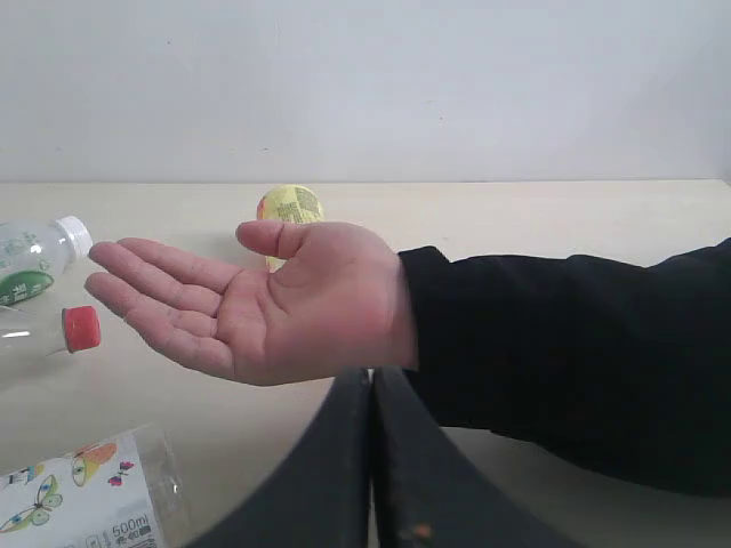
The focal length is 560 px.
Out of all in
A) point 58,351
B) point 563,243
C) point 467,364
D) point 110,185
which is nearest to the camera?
point 467,364

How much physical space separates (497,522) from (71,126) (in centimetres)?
68.8

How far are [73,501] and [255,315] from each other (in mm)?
143

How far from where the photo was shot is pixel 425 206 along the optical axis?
2.085ft

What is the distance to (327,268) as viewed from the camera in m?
0.259

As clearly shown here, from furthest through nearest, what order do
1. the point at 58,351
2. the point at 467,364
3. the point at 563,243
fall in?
the point at 563,243, the point at 58,351, the point at 467,364

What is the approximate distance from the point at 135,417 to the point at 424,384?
0.220 meters

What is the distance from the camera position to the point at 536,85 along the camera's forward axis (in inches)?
24.40

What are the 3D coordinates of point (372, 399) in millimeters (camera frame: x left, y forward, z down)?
(-2, 101, 27)

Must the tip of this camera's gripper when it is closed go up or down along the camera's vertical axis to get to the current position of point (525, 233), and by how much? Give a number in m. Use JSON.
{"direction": "up", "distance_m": 0.053}

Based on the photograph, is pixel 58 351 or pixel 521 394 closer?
pixel 521 394

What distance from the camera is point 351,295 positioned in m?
0.247

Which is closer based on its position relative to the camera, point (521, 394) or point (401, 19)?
point (521, 394)

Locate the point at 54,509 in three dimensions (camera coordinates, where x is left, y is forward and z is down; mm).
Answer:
(154, 283, 129)

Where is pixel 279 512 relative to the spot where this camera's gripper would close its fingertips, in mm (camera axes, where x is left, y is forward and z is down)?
(12, -52, -2)

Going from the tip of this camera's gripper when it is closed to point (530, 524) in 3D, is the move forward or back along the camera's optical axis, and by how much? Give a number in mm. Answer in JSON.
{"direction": "back", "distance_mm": 55}

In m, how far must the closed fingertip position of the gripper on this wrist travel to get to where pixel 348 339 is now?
0.123

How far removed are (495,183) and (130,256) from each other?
50.5 centimetres

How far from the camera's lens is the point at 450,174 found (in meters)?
0.685

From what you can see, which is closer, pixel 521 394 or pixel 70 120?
pixel 521 394

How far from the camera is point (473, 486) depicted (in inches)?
2.90

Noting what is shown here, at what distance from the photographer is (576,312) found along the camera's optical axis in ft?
0.784

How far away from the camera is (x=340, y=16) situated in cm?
57.1

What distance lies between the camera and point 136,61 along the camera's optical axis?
594 mm

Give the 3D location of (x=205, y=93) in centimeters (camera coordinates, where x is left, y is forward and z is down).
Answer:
(17.3, 61.6, -17.3)

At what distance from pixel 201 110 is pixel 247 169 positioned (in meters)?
0.085

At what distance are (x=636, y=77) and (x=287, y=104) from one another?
383mm
